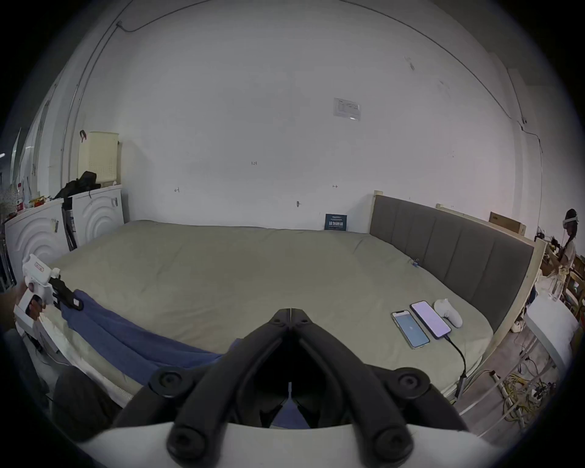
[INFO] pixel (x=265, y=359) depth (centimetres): 6
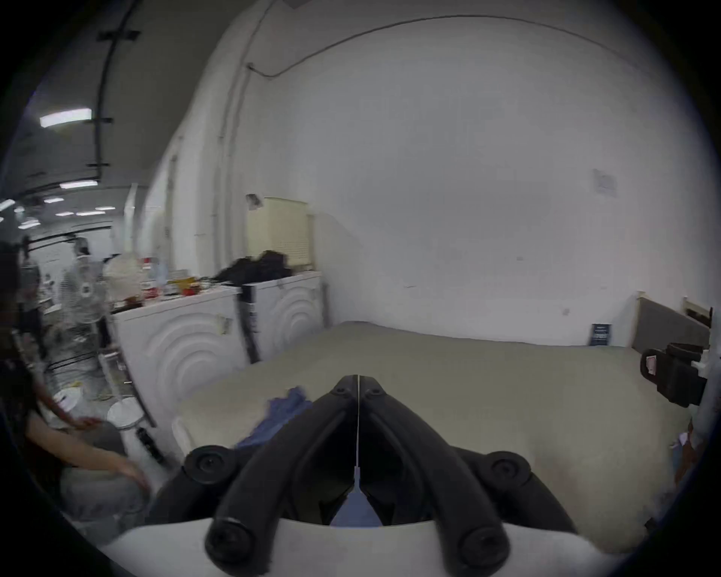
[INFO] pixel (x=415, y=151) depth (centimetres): 109
